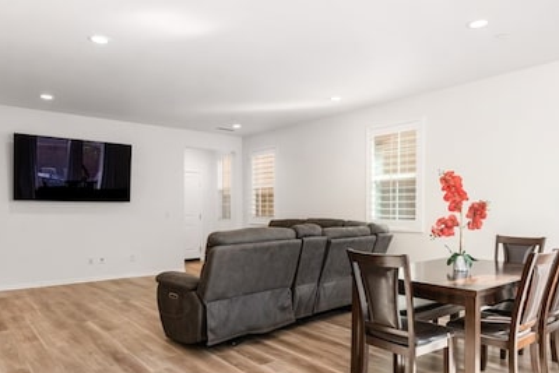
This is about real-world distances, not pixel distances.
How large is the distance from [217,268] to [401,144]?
139 inches

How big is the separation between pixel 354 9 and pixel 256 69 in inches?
61.6

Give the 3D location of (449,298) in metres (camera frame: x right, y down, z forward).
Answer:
(1.02, 0.68, 2.45)

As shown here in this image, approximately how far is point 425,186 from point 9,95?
5595 mm

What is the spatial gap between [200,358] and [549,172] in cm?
389

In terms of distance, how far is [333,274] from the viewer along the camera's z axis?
4.38 metres

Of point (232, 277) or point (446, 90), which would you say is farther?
point (446, 90)

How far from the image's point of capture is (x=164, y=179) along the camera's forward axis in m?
7.65

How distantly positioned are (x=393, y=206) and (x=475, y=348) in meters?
3.56

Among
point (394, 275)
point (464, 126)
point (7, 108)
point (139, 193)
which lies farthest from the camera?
point (139, 193)

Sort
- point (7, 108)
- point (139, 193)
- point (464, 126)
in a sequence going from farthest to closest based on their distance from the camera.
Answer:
point (139, 193)
point (7, 108)
point (464, 126)

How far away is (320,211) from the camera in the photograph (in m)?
6.91

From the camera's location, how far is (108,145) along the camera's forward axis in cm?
679

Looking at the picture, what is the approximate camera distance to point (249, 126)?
765 centimetres

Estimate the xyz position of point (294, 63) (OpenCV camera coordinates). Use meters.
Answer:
(0.15, -1.24, 4.33)

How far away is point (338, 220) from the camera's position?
6258 mm

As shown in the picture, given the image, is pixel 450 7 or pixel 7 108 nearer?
pixel 450 7

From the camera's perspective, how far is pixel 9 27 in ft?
11.3

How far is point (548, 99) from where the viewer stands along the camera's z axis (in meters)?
4.34

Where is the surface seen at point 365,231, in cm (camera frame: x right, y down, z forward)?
(95, 51, 456)

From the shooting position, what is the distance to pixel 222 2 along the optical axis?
3045 mm

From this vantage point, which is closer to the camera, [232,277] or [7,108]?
[232,277]

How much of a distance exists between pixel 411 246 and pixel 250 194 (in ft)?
12.9
